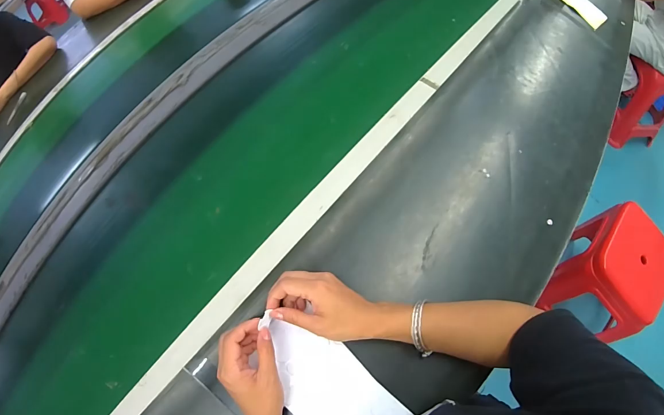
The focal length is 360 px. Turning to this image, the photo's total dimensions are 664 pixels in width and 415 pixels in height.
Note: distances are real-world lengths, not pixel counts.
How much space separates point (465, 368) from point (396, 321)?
0.12 m

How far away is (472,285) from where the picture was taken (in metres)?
0.43

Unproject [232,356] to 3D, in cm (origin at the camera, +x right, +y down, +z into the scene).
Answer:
(-10.3, 15.4, 33.4)

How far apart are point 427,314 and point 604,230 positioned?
759 millimetres

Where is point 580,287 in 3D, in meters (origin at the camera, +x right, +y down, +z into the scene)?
(0.689, 0.209, 0.779)

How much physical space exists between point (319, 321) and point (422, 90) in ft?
1.26

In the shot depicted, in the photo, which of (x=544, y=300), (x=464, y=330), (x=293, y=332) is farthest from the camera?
(x=544, y=300)

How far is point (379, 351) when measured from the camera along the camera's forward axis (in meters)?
0.39

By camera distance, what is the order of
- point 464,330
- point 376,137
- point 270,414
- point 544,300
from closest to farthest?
point 270,414
point 464,330
point 376,137
point 544,300

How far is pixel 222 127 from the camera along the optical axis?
53.9 cm

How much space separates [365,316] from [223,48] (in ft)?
1.81

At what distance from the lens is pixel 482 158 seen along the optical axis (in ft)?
1.62

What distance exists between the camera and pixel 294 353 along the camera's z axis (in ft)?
1.31

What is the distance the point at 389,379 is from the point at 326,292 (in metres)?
0.14

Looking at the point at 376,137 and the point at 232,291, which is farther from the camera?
the point at 376,137

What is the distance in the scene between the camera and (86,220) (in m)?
0.49

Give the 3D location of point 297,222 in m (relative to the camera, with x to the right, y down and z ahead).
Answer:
(-0.044, 0.019, 0.452)

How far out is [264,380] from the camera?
1.079 feet

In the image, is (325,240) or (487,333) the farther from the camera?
(325,240)

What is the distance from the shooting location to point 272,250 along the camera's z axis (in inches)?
17.29

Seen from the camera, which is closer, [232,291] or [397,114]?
[232,291]

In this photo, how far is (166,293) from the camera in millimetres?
429

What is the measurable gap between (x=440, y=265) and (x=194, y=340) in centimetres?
32.9
